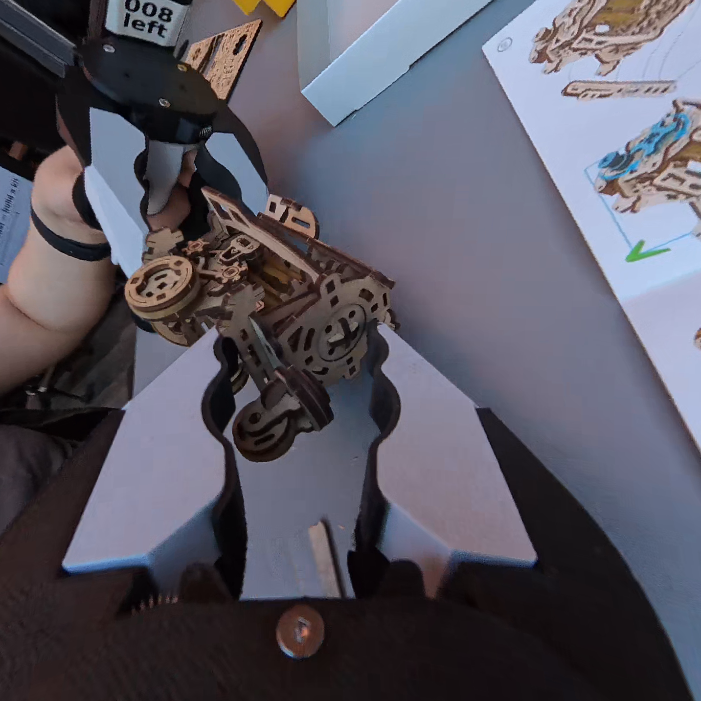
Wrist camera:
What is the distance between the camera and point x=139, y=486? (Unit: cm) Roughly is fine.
The scene depth at point x=139, y=486 is 7 cm.

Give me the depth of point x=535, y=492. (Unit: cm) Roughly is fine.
The distance between the lens and point x=535, y=492 is 8 cm.

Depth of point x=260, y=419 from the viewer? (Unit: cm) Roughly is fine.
The estimated depth of point x=260, y=419 from the camera is 12 cm.

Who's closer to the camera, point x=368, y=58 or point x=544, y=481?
In the depth comparison of point x=368, y=58 and point x=544, y=481, the closer one is point x=544, y=481.

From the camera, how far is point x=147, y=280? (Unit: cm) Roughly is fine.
Looking through the camera, point x=147, y=280 is about 14 cm away.

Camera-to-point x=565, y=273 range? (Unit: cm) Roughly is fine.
The distance from the camera to point x=565, y=273 is 16 cm.

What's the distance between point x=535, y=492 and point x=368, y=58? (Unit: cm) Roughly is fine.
Straight-line distance, point x=535, y=492 to point x=368, y=58: 25 cm.

